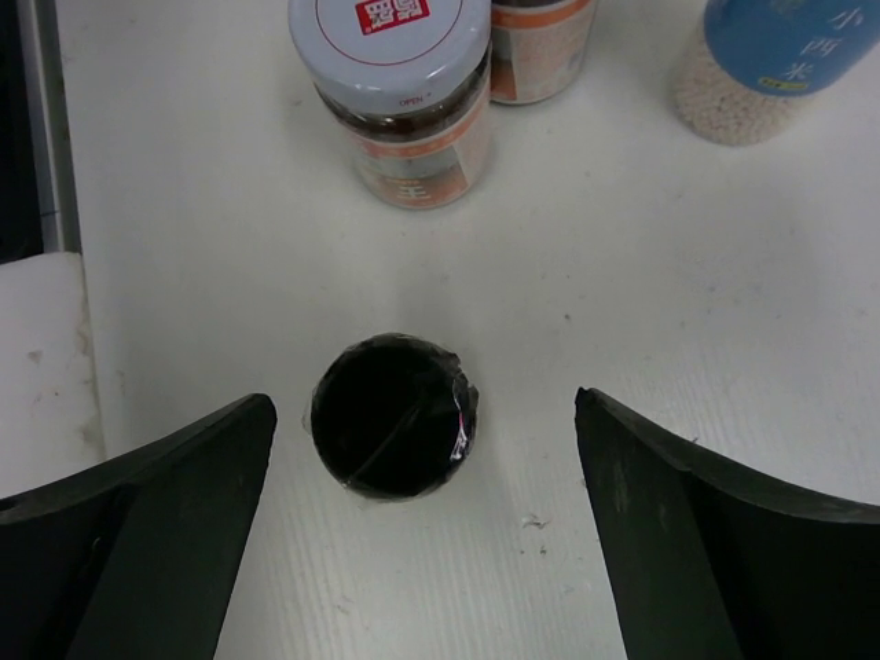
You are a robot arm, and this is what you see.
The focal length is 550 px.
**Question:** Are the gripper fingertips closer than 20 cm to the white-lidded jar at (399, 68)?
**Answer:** yes

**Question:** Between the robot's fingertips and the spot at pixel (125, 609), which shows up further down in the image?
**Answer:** the spot at pixel (125, 609)

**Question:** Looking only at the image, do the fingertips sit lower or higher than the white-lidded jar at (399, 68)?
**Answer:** lower

